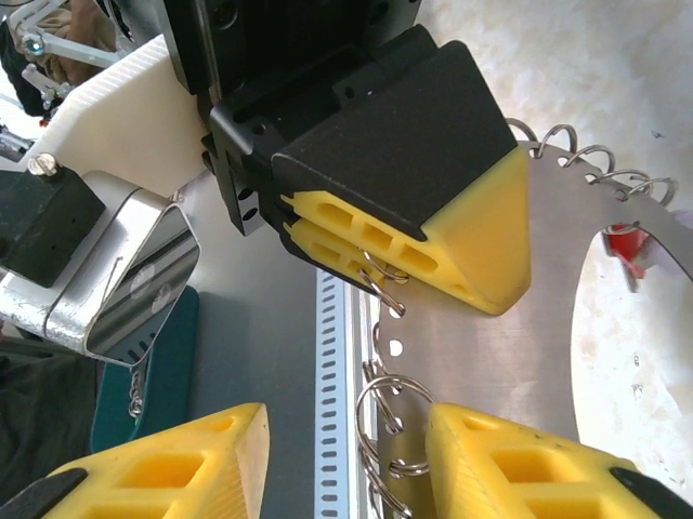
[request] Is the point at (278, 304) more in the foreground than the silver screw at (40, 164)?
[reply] No
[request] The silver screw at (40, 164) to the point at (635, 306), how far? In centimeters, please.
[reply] 27.3 centimeters
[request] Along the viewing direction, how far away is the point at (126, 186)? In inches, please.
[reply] 3.9 inches
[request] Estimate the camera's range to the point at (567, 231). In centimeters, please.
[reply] 12.2 centimeters
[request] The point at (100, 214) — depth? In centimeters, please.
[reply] 9.5 centimeters
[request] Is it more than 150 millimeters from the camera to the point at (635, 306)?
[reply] Yes
